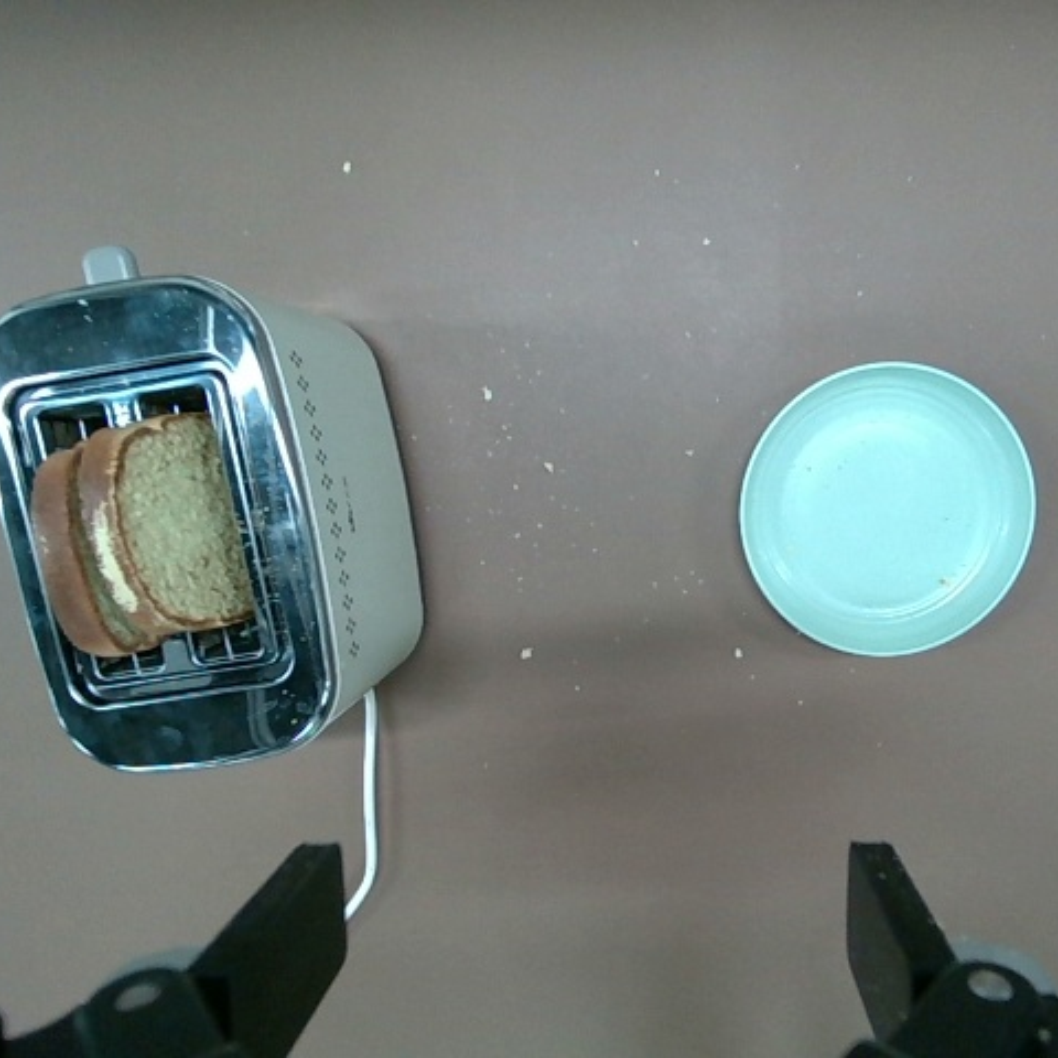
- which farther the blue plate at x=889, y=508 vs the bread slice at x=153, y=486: the blue plate
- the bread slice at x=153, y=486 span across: 73 mm
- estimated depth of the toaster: 410 mm
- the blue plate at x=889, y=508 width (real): 197 mm
